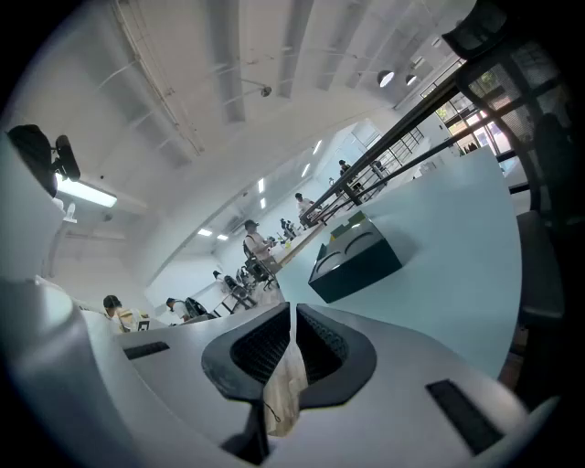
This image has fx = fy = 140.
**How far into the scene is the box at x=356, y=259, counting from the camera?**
0.27 m

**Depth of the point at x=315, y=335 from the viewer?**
0.08 m

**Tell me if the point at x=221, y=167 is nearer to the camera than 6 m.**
Yes

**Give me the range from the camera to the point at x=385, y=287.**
0.23 m

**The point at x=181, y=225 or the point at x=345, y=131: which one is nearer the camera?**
The point at x=181, y=225

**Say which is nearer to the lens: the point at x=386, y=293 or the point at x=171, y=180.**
The point at x=386, y=293

